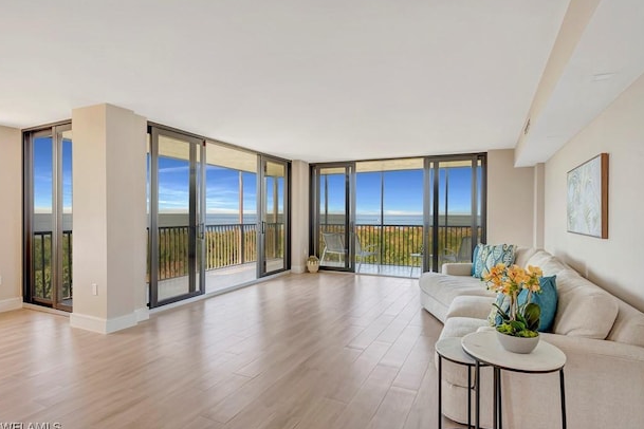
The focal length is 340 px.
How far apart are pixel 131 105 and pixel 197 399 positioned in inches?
120

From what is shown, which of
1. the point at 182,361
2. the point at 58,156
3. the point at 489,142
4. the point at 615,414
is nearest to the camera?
the point at 615,414

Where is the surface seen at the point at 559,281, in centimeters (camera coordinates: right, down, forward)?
(172, 48, 244)

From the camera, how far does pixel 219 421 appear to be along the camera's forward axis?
2105mm

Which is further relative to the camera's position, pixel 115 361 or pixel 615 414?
pixel 115 361

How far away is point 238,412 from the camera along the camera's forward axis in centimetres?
220

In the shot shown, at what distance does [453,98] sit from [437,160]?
319cm

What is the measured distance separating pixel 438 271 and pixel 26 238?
6.56 m

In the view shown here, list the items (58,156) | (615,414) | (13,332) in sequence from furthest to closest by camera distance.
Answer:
(58,156)
(13,332)
(615,414)

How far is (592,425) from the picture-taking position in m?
1.80

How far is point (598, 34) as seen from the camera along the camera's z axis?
4.95ft

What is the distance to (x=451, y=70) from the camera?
270 cm

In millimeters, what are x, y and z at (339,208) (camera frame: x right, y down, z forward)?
(396, -126, 7453)

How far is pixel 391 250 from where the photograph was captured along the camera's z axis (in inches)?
321

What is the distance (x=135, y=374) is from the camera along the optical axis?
2719mm

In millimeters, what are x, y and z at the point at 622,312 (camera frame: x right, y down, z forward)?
(1736, 565, 1952)

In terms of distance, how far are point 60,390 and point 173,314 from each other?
1895 millimetres

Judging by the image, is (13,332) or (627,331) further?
(13,332)

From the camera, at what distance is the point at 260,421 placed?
6.92 feet

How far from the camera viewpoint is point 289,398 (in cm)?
236

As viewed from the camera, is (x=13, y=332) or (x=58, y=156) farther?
(x=58, y=156)

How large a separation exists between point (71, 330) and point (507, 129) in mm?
5797

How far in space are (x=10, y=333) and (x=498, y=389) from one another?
4.69 metres
